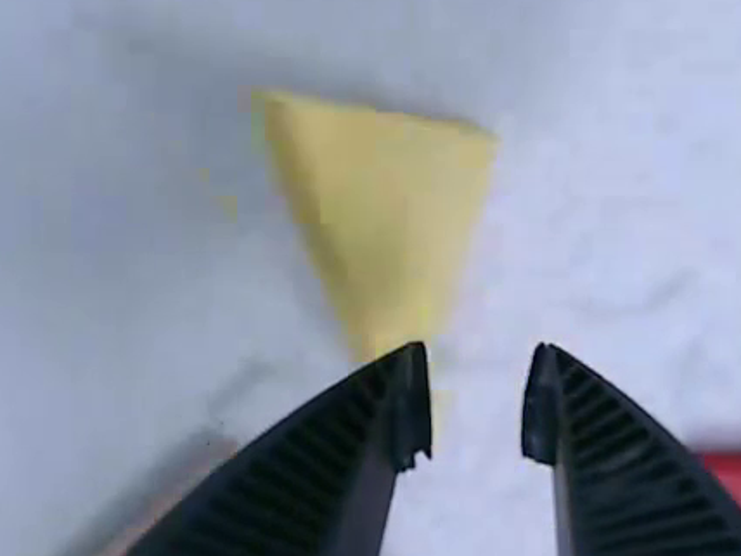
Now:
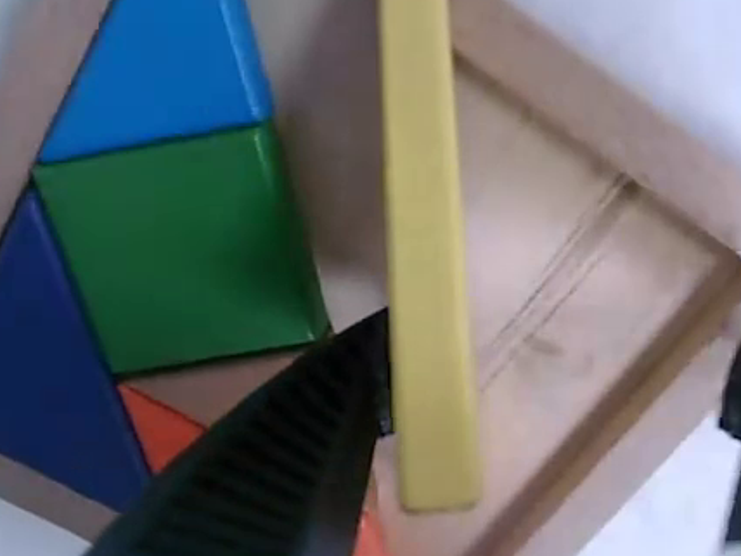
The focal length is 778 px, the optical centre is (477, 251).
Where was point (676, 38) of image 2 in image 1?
out of view
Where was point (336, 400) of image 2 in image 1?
on the gripper
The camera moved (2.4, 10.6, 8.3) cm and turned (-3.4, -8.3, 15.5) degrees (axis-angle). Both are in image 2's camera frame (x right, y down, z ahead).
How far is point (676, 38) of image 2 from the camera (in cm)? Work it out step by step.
Match in image 1: out of view, so can't triangulate
Depth ≈ 11.7 cm
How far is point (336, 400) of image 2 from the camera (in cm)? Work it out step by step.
Match in image 1: it moves with the camera, so can't triangulate
Depth ≈ 10.6 cm
